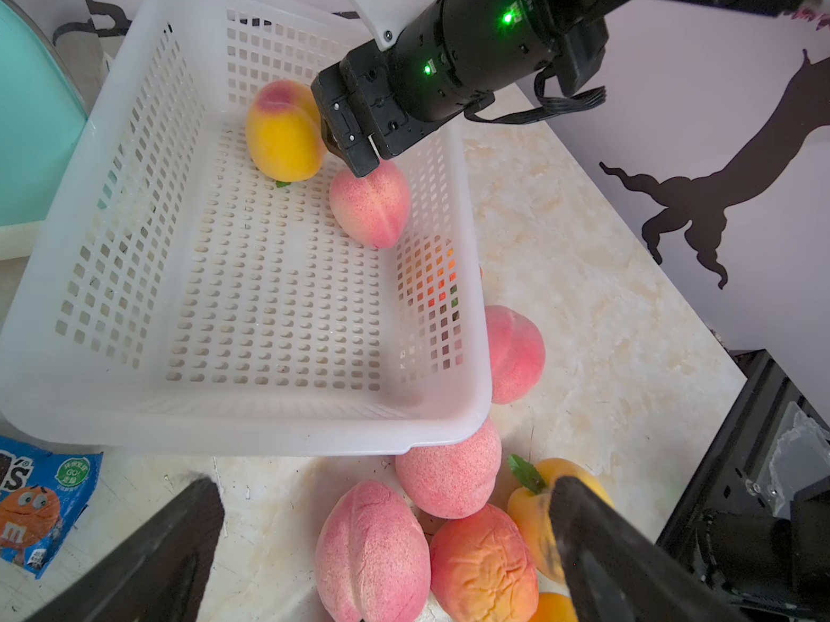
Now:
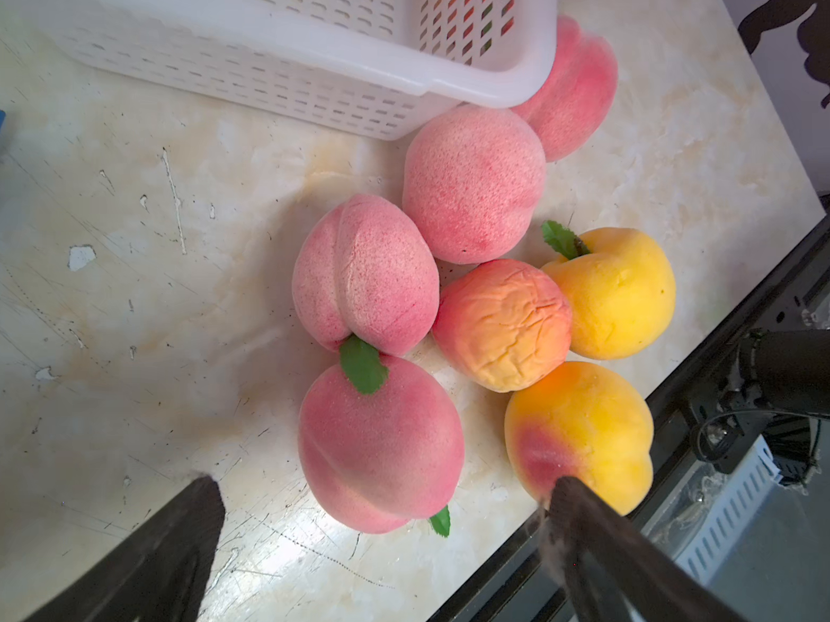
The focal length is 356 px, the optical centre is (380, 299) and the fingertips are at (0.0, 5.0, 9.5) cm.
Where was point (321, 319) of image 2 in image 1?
[341, 613]
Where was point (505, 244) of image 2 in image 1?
[476, 508]
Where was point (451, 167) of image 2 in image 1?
[430, 462]
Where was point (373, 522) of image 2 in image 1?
out of view
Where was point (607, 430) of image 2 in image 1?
out of view
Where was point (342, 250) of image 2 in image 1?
[355, 554]
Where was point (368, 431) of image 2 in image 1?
out of view
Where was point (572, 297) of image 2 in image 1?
[535, 542]
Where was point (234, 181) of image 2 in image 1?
[264, 461]
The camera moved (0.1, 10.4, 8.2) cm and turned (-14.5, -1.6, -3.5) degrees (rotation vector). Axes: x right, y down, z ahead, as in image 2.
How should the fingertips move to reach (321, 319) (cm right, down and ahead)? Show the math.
Same point in image 1: (341, 613)
Lens distortion: small, but non-square pixels can throw off triangulation
Depth ≈ 16.2 cm
Right of the camera = (x - centre x) × depth / focal length = (321 - 380) × 16.2 / 356 = -2.7 cm
Down from the camera = (y - centre y) × depth / focal length = (319 - 299) × 16.2 / 356 = 0.9 cm
From the fingertips = (right, down, depth) - fingertips = (-2.7, 0.9, 16.2) - (0.0, 5.0, 9.5) = (-2.7, -4.1, 6.7) cm
Between the fingers? no
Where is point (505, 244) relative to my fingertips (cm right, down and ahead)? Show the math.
Same point in image 1: (476, 508)
Lens distortion: small, but non-square pixels can throw off triangulation
Depth ≈ 19.3 cm
Right of the camera ≈ 6.7 cm
Down from the camera ≈ -2.8 cm
From the fingertips = (right, down, depth) - fingertips = (6.7, -2.8, 19.3) - (0.0, 5.0, 9.5) = (6.7, -7.8, 9.8) cm
Between the fingers? no
